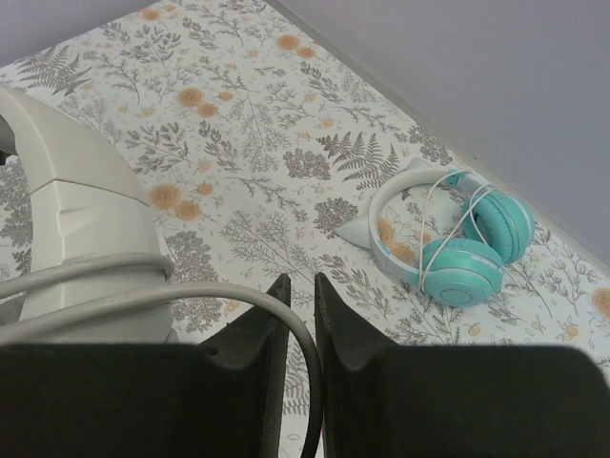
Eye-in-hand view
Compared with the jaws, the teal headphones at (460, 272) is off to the right.
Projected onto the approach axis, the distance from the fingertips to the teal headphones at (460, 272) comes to 14 centimeters.
